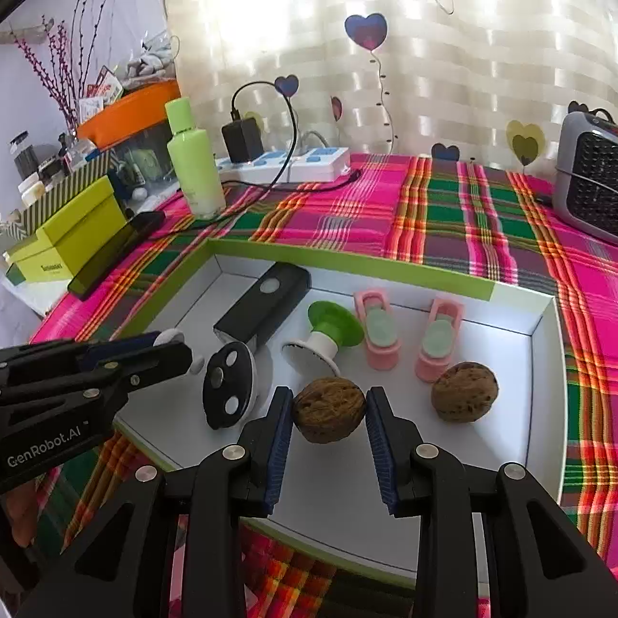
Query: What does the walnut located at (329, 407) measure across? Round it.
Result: About 0.03 m, judging by the image.
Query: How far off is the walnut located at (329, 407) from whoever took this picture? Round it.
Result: It's 0.11 m away.
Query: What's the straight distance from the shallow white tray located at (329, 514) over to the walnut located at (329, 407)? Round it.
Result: My estimate is 0.05 m.
